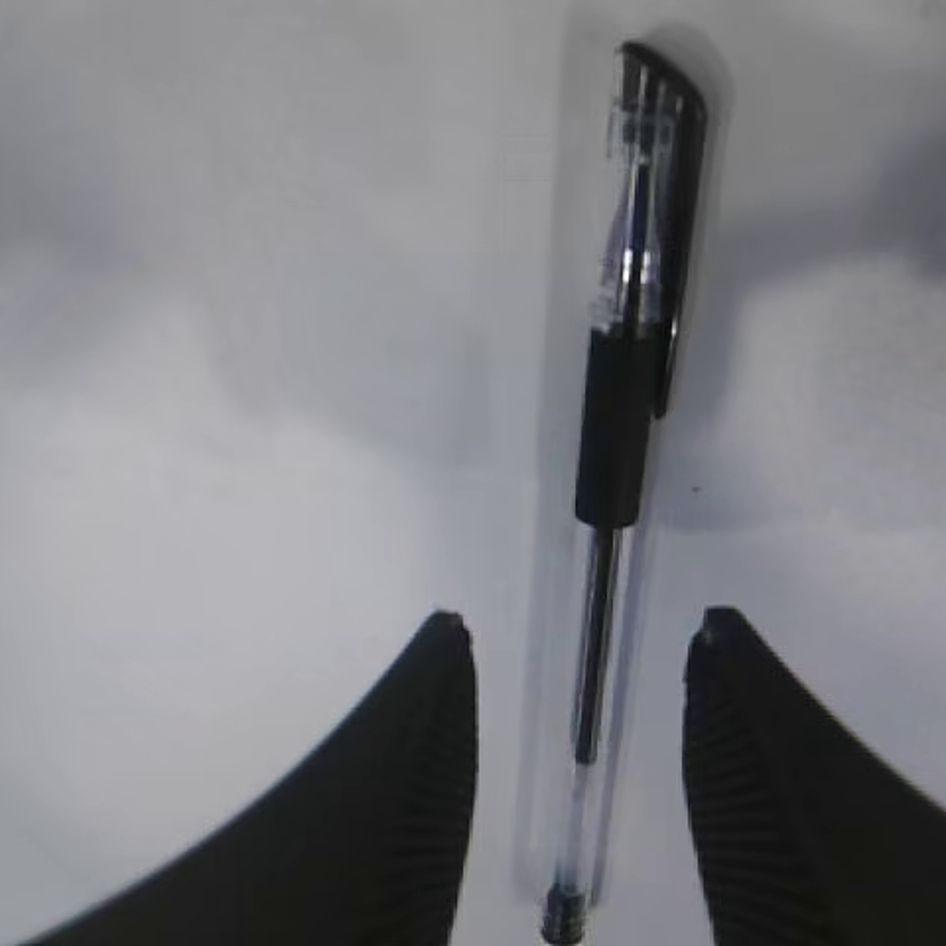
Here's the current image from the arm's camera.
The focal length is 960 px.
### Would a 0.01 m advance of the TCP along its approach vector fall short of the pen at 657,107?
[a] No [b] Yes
b

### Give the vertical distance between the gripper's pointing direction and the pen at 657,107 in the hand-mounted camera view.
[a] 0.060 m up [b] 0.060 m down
a

